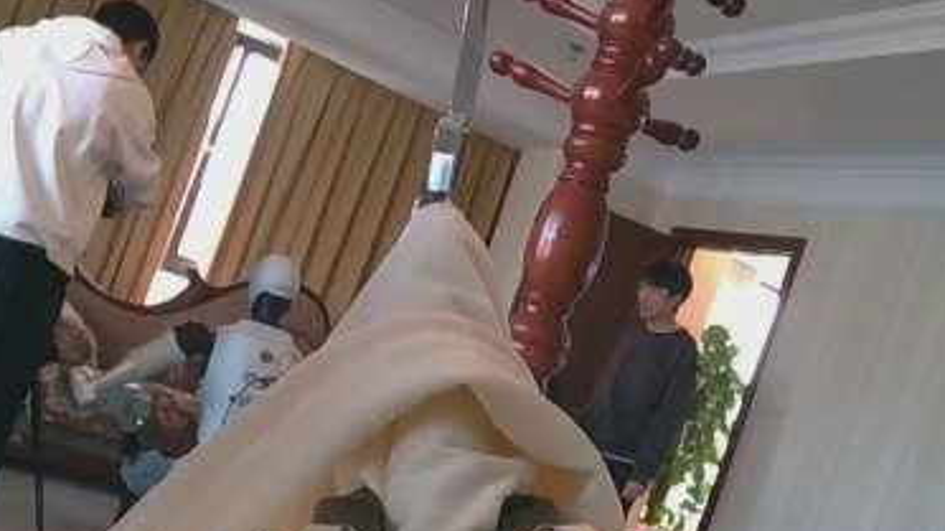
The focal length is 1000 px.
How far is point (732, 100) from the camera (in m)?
4.379
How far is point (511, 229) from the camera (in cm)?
574.3
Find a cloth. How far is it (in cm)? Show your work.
Position in the image: (62, 130)
Edge pixels: (25, 29), (52, 259)
Span in the image = sqrt((52 - 25)^2 + (259 - 29)^2) = 232 px
Actual span ≈ 60.7 cm
Depth = focal length * actual span / span in the image = 1000 * 60.7 / 232 = 261.6 cm
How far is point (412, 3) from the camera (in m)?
4.711
